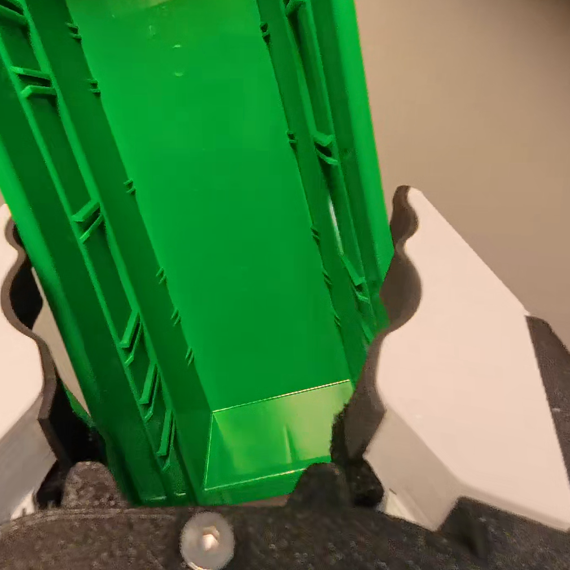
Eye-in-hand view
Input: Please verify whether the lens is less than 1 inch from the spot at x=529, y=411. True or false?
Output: false
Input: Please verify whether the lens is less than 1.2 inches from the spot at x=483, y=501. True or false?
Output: false
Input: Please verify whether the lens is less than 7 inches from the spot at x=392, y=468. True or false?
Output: true
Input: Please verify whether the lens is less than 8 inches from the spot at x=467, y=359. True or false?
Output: true
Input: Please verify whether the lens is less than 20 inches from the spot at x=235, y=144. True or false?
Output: true
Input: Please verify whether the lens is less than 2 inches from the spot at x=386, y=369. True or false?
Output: false
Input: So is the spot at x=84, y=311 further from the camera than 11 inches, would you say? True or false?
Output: false
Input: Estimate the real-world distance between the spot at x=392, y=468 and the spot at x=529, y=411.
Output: ~0.9 inches
